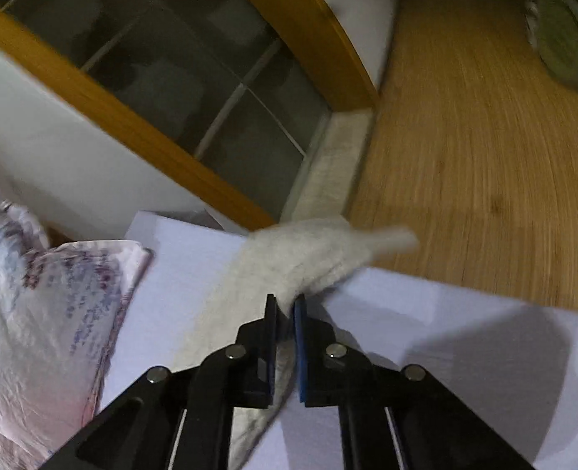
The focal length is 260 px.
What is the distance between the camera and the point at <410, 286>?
~4.8 inches

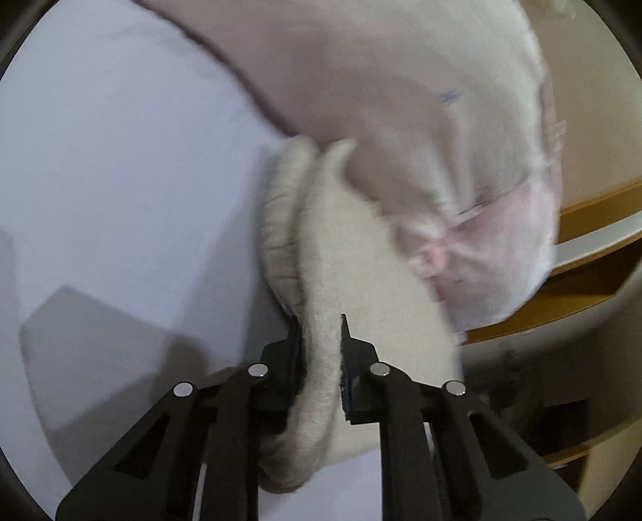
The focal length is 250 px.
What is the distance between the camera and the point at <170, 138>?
~3.6 inches

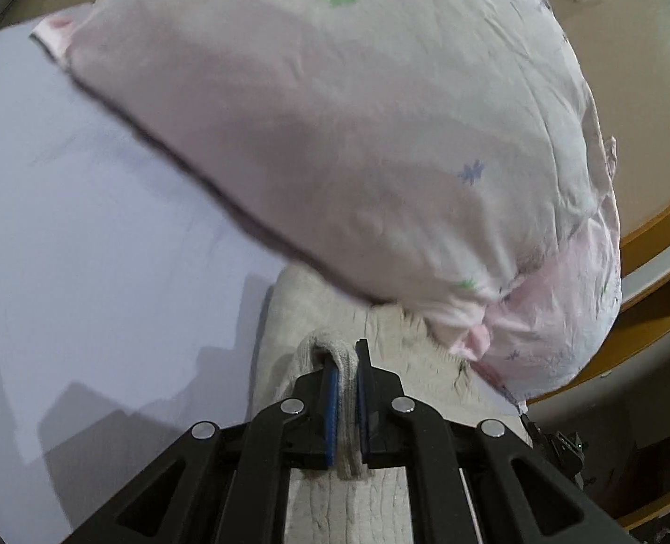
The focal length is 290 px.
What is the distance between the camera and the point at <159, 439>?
~3.3 inches

